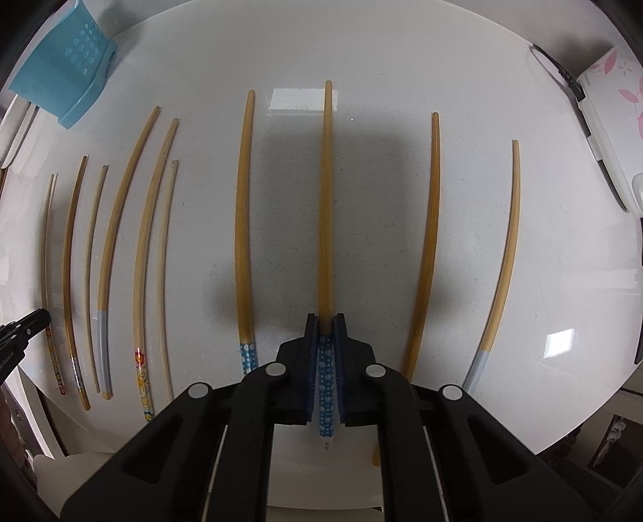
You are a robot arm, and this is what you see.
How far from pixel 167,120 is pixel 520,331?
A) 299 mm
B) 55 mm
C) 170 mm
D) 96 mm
A)
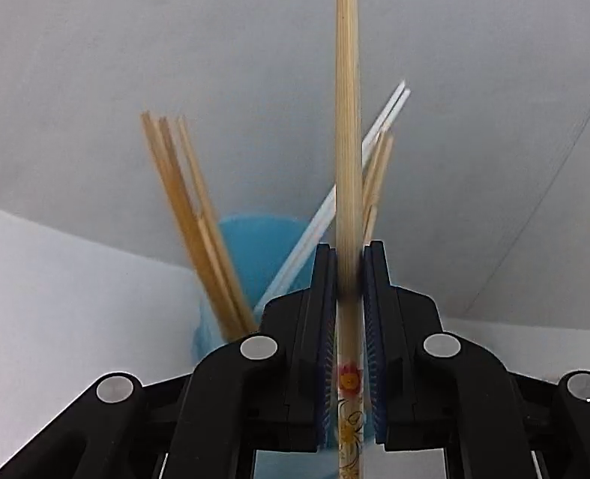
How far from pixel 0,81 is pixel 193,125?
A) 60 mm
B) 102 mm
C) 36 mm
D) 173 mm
D)
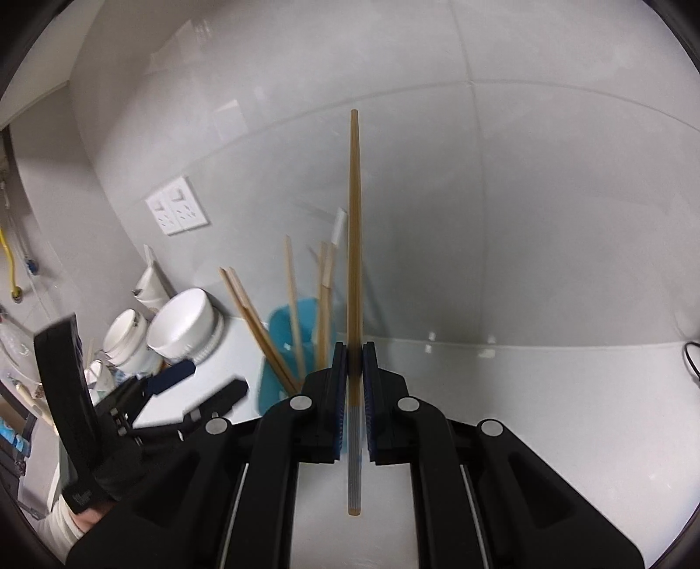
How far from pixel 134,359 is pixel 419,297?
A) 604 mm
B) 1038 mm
A)
